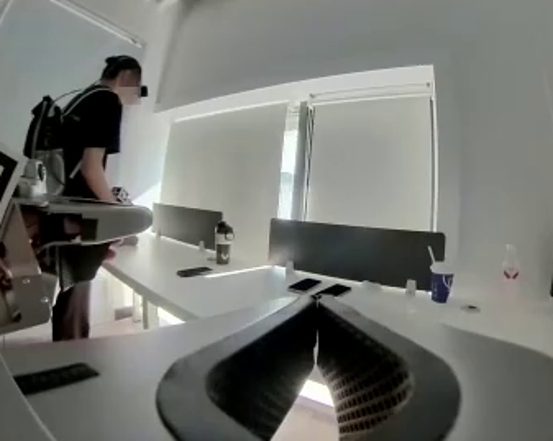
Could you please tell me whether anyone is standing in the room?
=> Yes, one person is.
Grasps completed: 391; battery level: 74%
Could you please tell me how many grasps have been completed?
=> 391 grasps have been completed.
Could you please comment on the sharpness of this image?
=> The image is rather soft, with fine details looking slightly blurred.
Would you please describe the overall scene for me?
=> This is a bright room with white walls, covered windows and pale desks fitted with dark dividers. A person in dark clothing stands at the left, and a few drink containers and flat dark items rest on the desks. The dark jaws of a gripper reach in from the bottom of the view.
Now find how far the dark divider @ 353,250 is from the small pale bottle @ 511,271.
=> 2 feet
